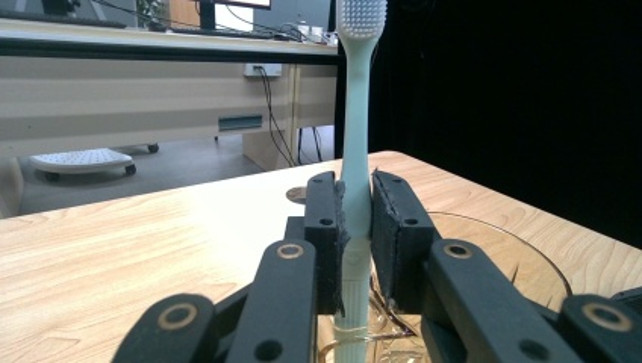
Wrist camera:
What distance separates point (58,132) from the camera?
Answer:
115.3 cm
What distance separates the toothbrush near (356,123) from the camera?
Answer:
9.5 cm
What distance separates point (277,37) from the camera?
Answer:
159.1 cm
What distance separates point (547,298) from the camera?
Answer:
13.4 cm
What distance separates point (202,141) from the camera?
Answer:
239.2 cm
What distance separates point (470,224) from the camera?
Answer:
17.1 cm
